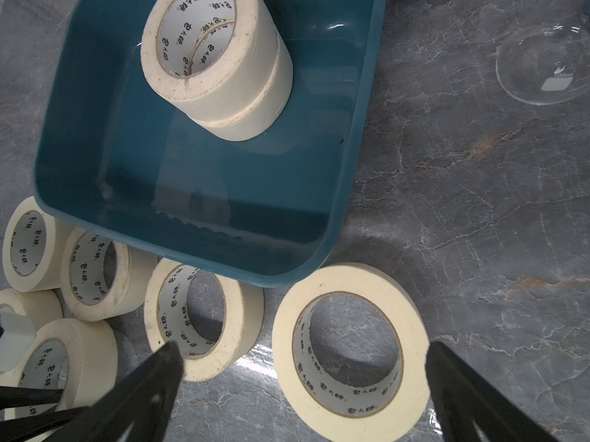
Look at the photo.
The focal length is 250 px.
the point at [401, 390]–the loose roll at [347, 279] distance ... 7.3 cm
the point at [537, 204]–the point at [316, 371] distance ... 20.4 cm
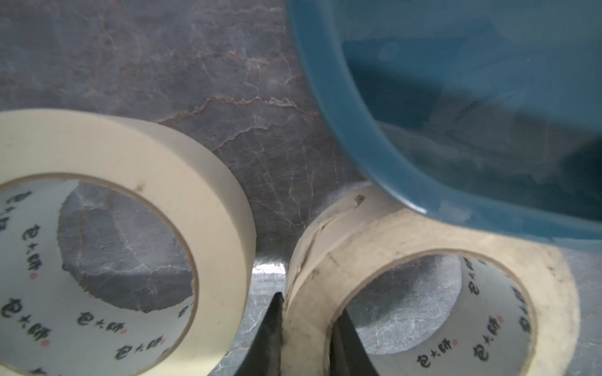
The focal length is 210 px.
the art tape roll at [383, 234]–the loose roll at [124, 146] distance ... 8.7 cm
the point at [92, 44]–the point at [451, 102] distance ... 17.6 cm
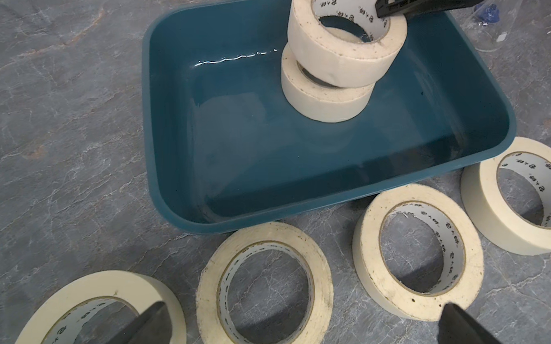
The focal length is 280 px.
the tray at [262, 157]–the point at [161, 17] distance ... 17.9 cm
the point at [259, 121]–the top roll at [339, 47] distance ... 12.4 cm
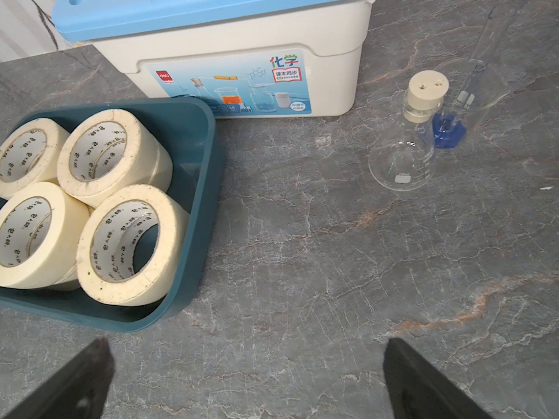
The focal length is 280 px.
the point at [86, 260]–the point at [122, 347] distance ... 11.1 cm
the point at [499, 173]–the point at [293, 341] distance ... 25.2 cm
